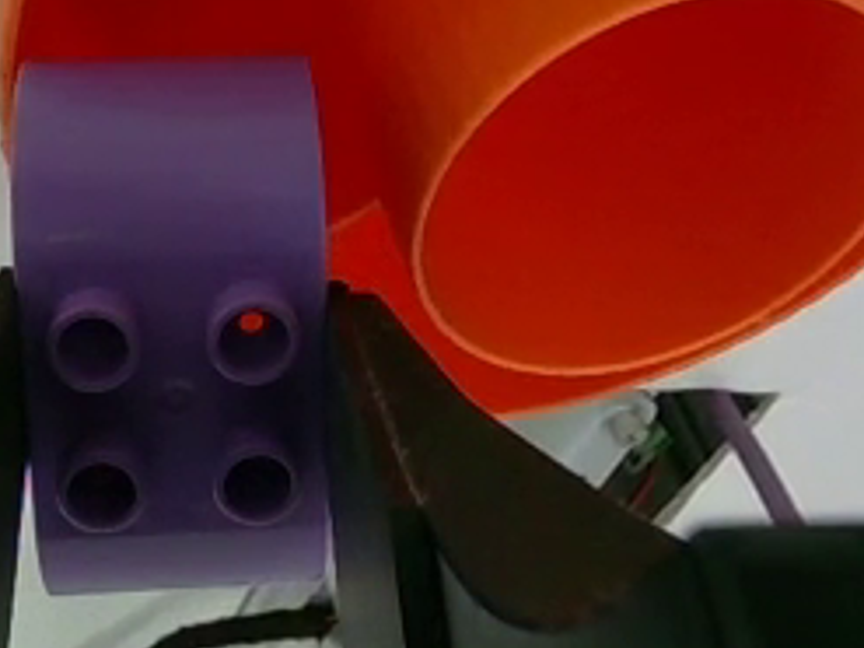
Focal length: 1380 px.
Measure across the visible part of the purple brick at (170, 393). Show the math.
Real size ≈ 5.7 cm
Endpoints: (167, 64), (173, 586)
Size in pixels = √((173 − 167)² + (586 − 64)²) = 522 px
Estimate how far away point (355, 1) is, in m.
0.172
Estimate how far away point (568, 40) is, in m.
0.139
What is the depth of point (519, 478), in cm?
8.9
